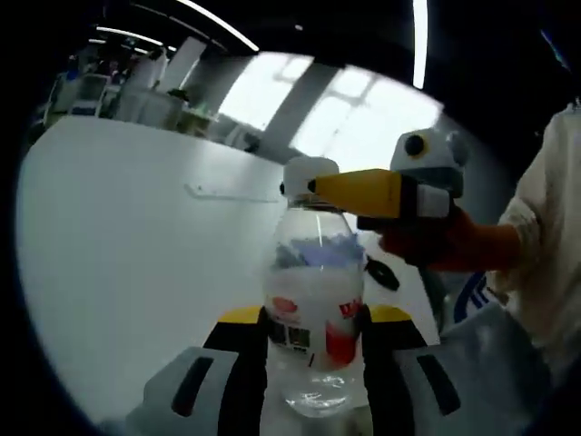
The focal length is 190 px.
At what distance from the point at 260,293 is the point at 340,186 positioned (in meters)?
0.177

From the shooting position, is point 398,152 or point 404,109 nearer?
point 398,152

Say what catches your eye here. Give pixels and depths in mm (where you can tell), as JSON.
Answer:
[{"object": "white cap", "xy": [303, 173], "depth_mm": 99}, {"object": "white bench", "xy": [135, 254]}, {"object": "clear water bottle", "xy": [313, 309]}]

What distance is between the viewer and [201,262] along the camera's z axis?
19.8 cm

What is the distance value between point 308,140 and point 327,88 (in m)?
0.972

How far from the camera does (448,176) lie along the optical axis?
0.450 feet

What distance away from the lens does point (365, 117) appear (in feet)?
7.781

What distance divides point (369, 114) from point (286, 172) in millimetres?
2851

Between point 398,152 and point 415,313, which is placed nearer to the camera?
point 398,152

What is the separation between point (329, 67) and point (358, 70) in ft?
1.640

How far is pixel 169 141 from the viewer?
0.488m

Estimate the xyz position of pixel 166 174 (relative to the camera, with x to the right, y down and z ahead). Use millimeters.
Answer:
(-296, -103, 309)

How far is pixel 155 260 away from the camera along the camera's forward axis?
153mm

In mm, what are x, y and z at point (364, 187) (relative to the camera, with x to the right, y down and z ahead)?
(26, -18, 88)

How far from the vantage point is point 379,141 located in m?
2.333

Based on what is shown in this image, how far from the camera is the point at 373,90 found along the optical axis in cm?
226.0

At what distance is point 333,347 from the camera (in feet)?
0.280
